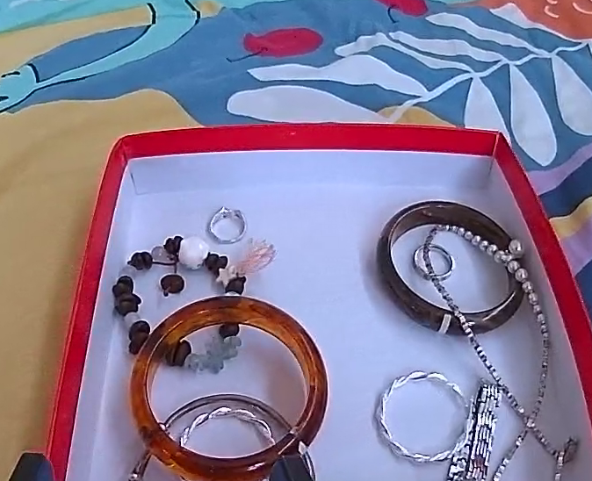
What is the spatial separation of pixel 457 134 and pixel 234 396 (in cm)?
17.8

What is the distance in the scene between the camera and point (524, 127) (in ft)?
1.13

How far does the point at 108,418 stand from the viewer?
19.9 centimetres

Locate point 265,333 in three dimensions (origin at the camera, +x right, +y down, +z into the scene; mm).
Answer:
(-13, 40, 232)

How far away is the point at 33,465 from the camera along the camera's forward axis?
0.09 meters

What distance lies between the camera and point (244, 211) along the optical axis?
0.28 m

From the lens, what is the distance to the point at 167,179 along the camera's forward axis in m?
0.28

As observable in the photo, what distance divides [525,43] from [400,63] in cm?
15.2

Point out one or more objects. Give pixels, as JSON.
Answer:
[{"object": "amber bangle", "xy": [211, 466]}, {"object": "chain necklace", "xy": [540, 346]}, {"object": "beaded bracelet", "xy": [149, 293]}, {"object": "twisted silver bangle", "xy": [384, 420]}, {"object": "dark brown bangle", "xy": [386, 266]}, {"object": "silver ring", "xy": [228, 227]}]

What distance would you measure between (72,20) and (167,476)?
18.06 inches

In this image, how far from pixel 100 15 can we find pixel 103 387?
0.41 metres

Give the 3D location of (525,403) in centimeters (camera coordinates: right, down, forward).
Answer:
(10.2, 6.4, 21.1)

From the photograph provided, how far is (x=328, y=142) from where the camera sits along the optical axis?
0.28m

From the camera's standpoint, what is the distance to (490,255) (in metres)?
0.27

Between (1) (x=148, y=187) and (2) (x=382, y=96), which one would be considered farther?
(2) (x=382, y=96)

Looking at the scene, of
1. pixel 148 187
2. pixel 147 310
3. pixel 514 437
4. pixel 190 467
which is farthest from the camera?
pixel 148 187

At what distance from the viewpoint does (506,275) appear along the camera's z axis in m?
0.26

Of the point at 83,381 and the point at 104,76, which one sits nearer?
the point at 83,381
